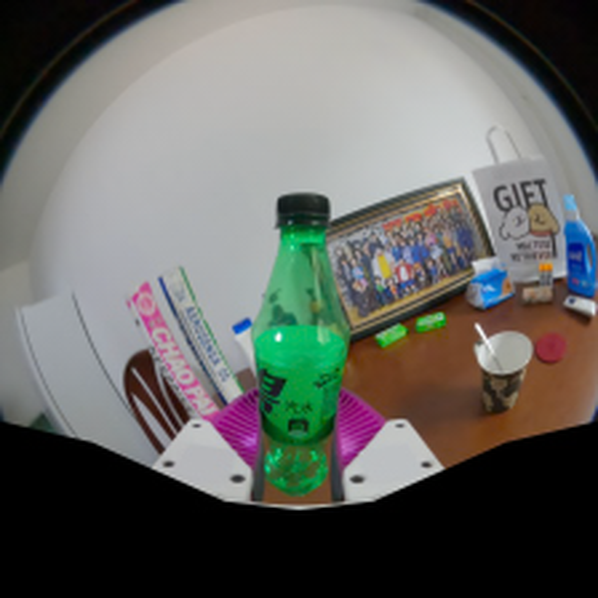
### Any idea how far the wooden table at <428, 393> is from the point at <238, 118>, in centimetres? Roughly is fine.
97 cm

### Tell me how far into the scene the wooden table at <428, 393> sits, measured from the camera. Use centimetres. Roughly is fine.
34 cm

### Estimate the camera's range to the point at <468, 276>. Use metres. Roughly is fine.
0.61 m

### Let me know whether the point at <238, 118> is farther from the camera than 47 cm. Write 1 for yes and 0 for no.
1

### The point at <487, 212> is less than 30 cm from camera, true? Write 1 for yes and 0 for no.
0

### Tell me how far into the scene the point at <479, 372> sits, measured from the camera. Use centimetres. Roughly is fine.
31 cm

